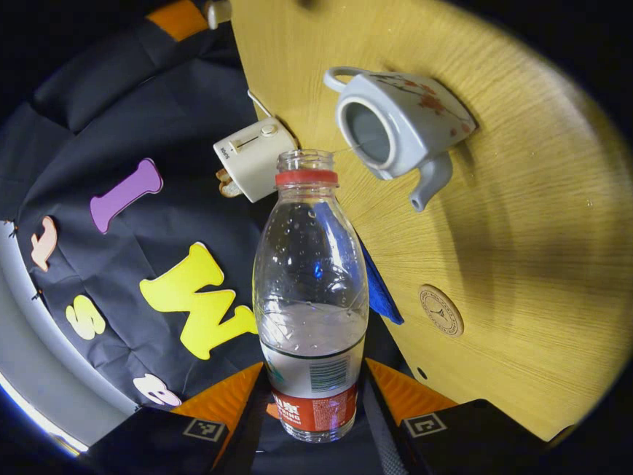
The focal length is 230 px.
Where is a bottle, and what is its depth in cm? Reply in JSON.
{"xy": [311, 291], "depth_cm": 9.5}
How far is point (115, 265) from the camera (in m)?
0.537
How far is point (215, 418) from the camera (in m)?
0.074
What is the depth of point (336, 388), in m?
0.107
